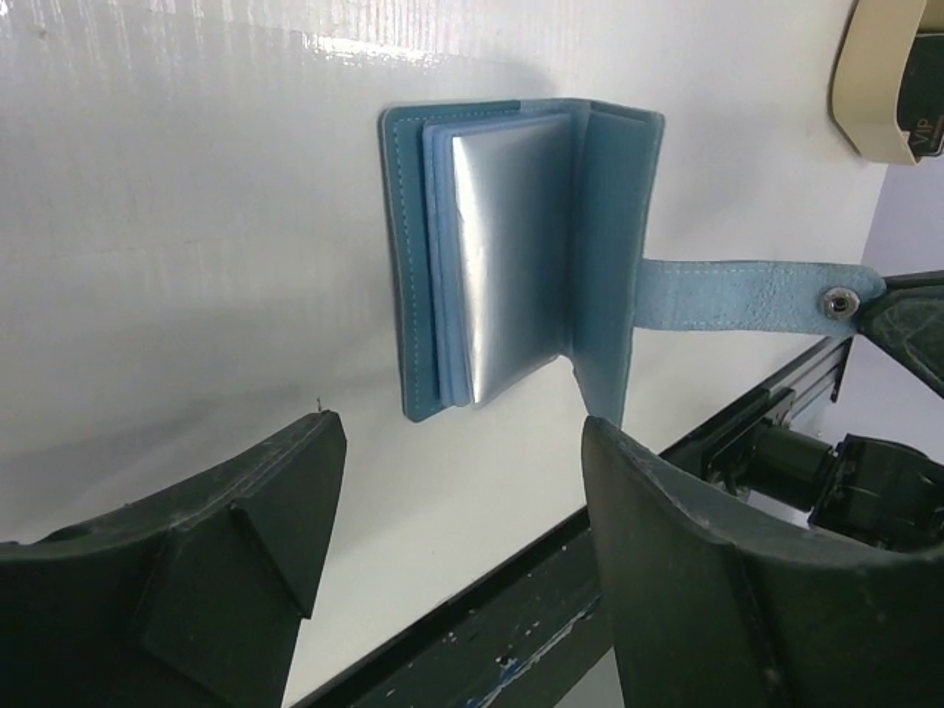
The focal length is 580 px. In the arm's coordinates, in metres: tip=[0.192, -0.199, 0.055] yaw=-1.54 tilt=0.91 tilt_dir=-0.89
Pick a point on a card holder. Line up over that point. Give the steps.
Card holder: at (519, 198)
Going straight down, the gripper lands at: (349, 365)
Gap right in the image ≈ 0.056 m
Gap up in the image ≈ 0.047 m
Image right, in the arm's axes = (cos(yaw), sin(yaw)) = (cos(-1.54), sin(-1.54)) = (0.031, -1.000)
Image up, in the arm's axes = (-sin(yaw), cos(yaw)) = (1.000, 0.031)
Move = gap right × image right + gap up × image up = 0.056 × (0.031, -1.000) + 0.047 × (1.000, 0.031) = (0.049, -0.055) m
Target = tip + move = (0.192, -0.199) + (0.049, -0.055) = (0.241, -0.254) m
Distance to move = √(0.049² + (-0.055)²) = 0.074 m
Lined up before the move (within 0.02 m)? 0.074 ≥ 0.02, so no
